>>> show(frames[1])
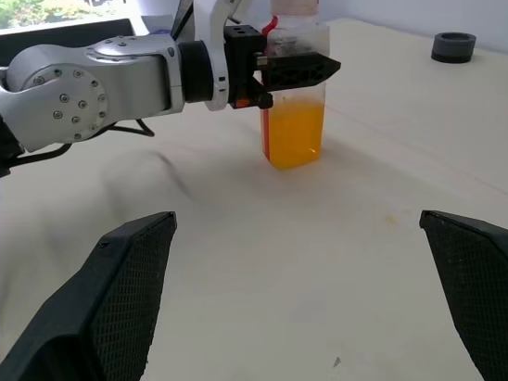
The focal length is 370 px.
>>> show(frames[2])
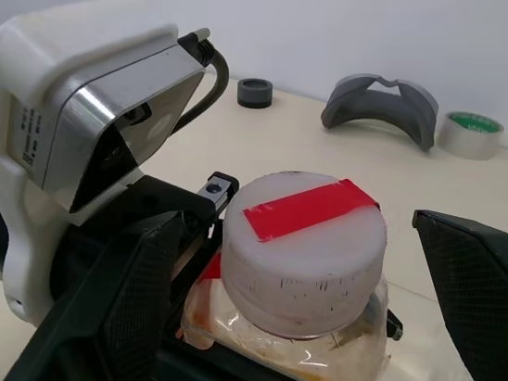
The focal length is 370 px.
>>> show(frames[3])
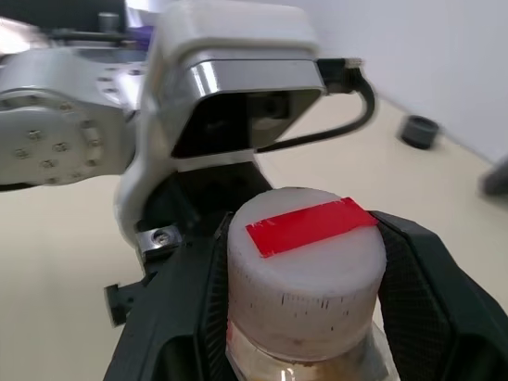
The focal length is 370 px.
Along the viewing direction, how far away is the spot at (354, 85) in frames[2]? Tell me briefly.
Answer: About 55.6 cm.
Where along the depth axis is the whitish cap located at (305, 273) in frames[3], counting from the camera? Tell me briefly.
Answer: 7.7 cm.
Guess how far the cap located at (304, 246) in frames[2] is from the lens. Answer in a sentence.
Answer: The depth is 8.9 cm.
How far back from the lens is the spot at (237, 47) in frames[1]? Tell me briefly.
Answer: Roughly 27.9 cm.
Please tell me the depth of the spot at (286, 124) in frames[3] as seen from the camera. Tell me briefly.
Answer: Roughly 13.7 cm.
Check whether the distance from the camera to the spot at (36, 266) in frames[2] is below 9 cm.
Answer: no
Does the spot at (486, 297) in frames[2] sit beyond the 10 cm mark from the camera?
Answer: no
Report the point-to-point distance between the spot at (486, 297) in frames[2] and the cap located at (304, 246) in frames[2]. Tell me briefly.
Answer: Estimated: 3.9 cm.
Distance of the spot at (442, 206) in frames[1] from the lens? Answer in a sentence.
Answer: It's roughly 30.6 cm from the lens.
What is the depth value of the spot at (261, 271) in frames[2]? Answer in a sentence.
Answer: The spot at (261, 271) in frames[2] sits about 8.6 cm away.
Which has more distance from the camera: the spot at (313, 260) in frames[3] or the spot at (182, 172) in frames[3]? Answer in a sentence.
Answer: The more distant is the spot at (182, 172) in frames[3].
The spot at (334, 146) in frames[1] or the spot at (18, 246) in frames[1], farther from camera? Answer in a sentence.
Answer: The spot at (334, 146) in frames[1] is deeper.
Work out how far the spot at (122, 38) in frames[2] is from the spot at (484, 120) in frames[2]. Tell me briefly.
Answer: ~63.1 cm
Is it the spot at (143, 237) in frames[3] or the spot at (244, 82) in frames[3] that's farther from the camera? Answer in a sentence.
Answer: The spot at (143, 237) in frames[3] is the farther one.
